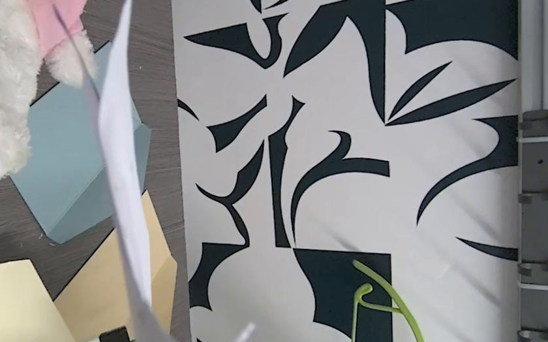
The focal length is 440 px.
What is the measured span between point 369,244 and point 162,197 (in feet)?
0.98

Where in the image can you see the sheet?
(132, 203)

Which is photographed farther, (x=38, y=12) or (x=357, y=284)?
(x=357, y=284)

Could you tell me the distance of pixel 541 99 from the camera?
58.4cm

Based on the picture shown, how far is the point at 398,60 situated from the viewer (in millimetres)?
645

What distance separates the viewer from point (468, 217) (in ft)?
2.07

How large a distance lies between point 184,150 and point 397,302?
386 mm

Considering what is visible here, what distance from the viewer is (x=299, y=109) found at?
0.69 metres

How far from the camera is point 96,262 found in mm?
485

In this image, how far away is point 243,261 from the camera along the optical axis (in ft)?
2.39

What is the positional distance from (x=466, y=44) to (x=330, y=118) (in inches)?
6.75

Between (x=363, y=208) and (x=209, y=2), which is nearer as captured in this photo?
(x=363, y=208)

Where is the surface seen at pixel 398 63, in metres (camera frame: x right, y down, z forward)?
(0.150, -0.129, 0.645)

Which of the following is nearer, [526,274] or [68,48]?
[68,48]

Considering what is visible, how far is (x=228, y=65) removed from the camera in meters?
0.72

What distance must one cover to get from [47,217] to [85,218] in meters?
0.05

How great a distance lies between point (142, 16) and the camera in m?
0.60

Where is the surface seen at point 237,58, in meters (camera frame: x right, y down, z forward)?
(-0.062, -0.165, 0.711)
